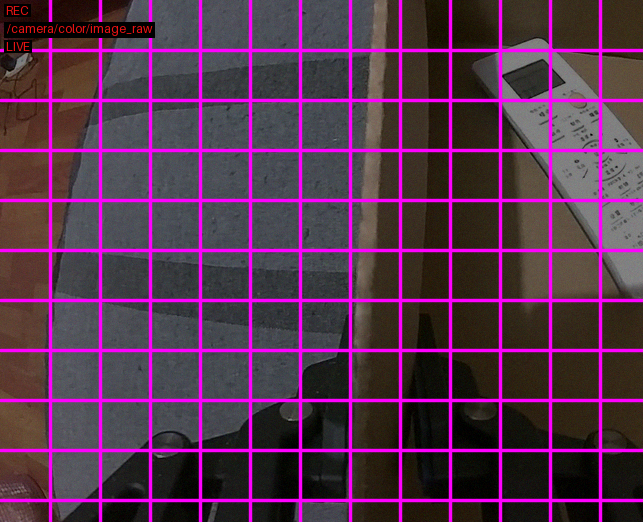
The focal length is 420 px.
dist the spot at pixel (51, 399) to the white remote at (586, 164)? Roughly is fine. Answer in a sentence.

I'd say 32 centimeters.

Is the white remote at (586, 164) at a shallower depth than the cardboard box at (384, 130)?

no

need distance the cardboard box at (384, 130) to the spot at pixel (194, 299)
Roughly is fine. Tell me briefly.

Roughly 15 centimeters.

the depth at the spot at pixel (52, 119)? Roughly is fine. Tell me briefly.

About 113 centimeters.

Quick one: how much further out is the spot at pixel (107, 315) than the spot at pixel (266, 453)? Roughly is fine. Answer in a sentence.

The spot at pixel (107, 315) is 15 centimeters farther back.

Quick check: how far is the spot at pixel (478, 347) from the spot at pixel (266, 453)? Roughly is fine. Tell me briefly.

About 12 centimeters.

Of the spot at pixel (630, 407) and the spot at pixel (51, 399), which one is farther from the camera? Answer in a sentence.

I think the spot at pixel (51, 399).

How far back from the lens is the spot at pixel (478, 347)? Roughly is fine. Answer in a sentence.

The spot at pixel (478, 347) sits about 16 centimeters away.

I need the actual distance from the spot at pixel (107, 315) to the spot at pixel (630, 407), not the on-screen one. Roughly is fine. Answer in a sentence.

That's roughly 27 centimeters.

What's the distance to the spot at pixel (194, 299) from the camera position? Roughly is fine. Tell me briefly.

Somewhere near 20 centimeters.

